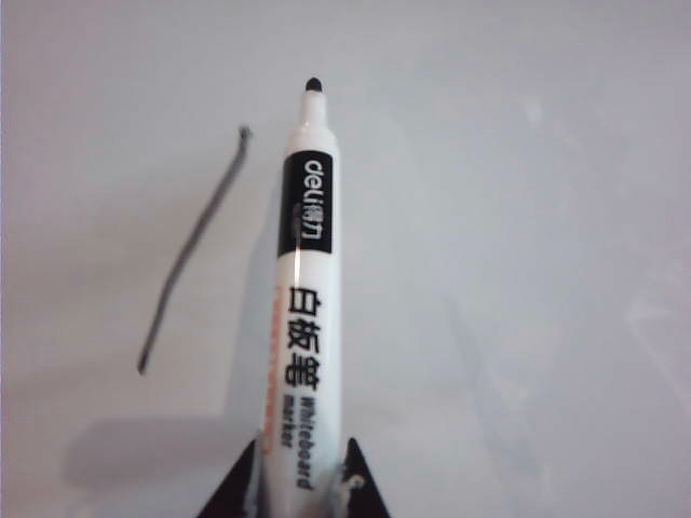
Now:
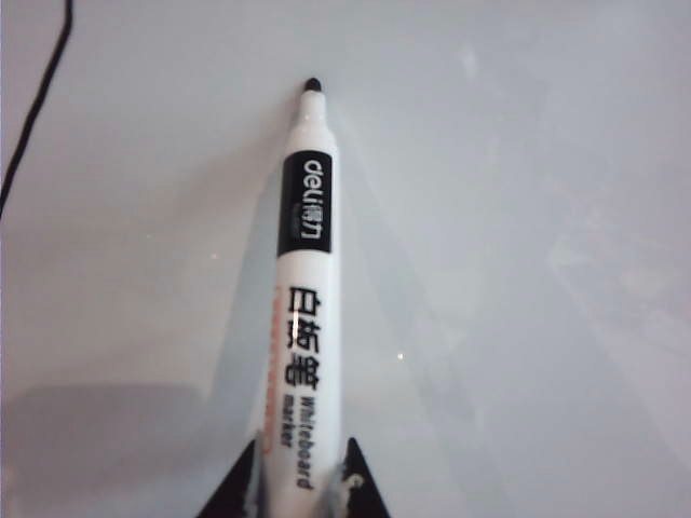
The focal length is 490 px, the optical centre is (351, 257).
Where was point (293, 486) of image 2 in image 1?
moved
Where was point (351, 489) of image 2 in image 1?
on the gripper
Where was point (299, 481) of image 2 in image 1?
moved
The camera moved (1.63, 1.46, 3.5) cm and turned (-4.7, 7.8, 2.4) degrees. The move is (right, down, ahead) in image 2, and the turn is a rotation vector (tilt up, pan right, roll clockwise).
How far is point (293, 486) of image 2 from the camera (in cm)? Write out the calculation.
Match in image 1: it moved, so can't triangulate
Depth by eye ≈ 8.6 cm
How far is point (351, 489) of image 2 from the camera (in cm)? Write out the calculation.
Match in image 1: it moves with the camera, so can't triangulate
Depth by eye ≈ 8.5 cm
